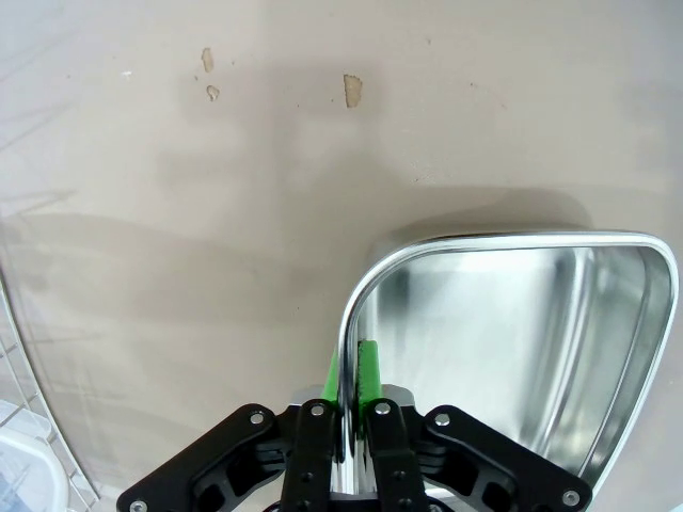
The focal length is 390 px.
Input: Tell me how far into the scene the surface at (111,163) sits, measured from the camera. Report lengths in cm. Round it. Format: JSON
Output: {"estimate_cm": 15}
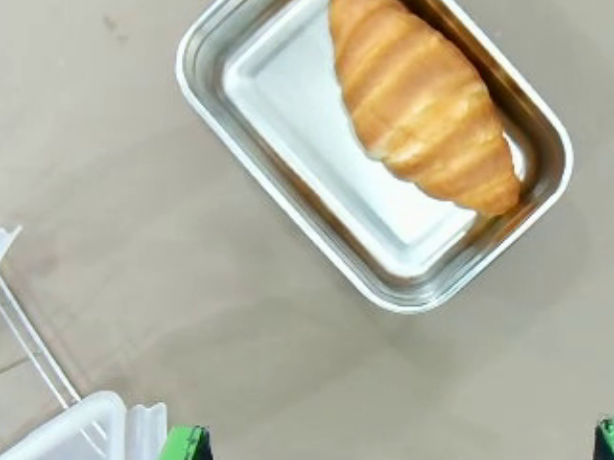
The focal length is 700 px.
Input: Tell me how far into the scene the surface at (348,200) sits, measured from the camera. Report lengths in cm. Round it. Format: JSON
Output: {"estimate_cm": 38}
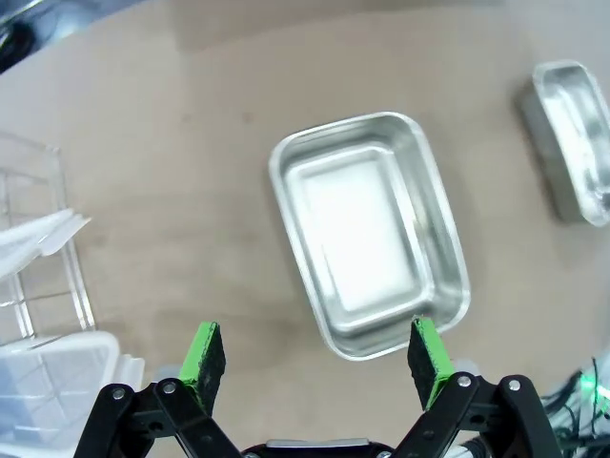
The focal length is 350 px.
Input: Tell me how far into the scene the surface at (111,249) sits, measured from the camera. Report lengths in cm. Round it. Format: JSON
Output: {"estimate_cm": 30}
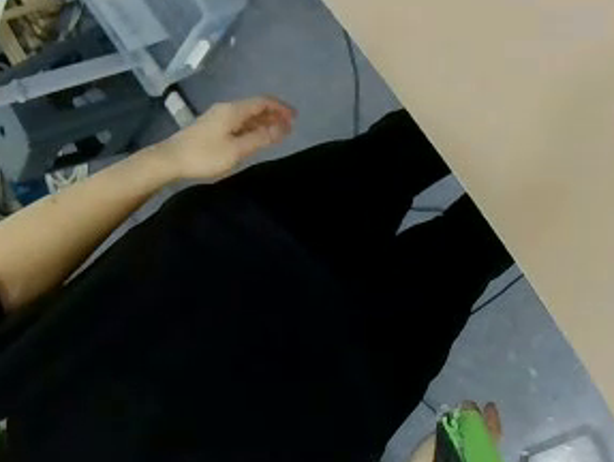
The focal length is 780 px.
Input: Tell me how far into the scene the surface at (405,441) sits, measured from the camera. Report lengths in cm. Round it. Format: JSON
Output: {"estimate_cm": 213}
